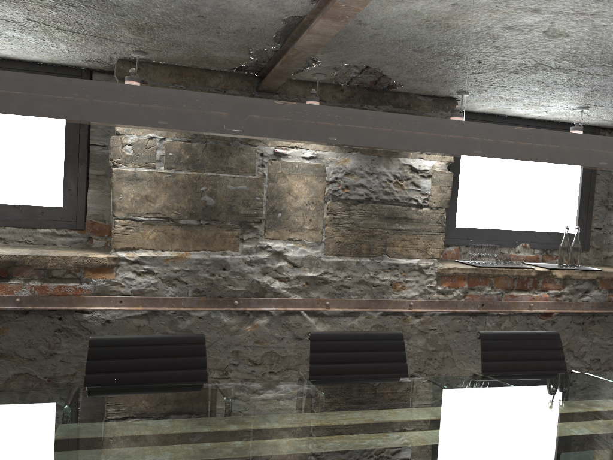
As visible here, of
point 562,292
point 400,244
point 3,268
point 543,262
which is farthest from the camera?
point 543,262

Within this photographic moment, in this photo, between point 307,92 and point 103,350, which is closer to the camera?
point 103,350

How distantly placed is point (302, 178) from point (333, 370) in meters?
1.22

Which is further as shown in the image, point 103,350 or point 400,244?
point 400,244

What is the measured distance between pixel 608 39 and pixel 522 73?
1.99 feet

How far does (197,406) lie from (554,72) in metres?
2.25

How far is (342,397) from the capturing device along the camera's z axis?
6.62 ft

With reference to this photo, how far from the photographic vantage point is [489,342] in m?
2.67

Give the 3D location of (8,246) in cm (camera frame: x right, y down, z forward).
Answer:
(-173, 10, 308)

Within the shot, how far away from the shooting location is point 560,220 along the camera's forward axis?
413 centimetres

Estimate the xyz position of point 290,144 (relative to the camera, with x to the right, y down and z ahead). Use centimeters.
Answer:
(-10, -51, 315)

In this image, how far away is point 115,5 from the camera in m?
2.05

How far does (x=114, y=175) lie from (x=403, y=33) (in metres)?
1.70

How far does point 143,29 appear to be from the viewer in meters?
2.34

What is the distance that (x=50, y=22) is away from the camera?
232 centimetres

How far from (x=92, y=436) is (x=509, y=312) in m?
2.86

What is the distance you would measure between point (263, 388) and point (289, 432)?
0.39m

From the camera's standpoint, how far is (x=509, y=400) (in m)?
2.10

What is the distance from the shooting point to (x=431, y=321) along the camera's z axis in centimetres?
346

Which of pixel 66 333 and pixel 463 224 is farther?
pixel 463 224

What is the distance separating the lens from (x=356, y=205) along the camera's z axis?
328 centimetres

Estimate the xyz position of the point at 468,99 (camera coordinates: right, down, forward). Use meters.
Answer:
(1.03, -0.84, 3.39)

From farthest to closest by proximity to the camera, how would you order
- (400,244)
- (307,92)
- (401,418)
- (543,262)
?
(543,262), (400,244), (307,92), (401,418)
